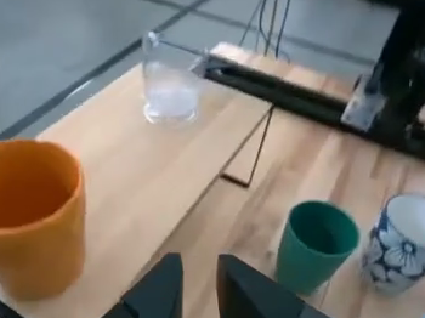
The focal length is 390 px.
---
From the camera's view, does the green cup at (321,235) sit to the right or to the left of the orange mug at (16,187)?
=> right
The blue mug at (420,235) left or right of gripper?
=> right
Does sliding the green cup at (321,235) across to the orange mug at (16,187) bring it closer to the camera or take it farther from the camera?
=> closer
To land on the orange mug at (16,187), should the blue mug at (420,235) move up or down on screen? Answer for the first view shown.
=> up
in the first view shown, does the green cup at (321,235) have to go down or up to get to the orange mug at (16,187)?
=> up
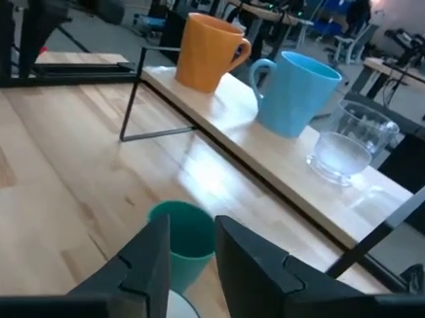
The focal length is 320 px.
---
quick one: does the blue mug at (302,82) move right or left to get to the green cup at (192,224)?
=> left
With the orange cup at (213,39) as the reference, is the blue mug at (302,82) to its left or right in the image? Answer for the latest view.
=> right
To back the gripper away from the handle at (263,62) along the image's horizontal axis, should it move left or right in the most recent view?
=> left
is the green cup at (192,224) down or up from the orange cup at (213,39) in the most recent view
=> down
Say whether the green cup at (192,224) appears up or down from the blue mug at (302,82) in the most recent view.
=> down
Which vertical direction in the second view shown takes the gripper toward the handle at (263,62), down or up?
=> up
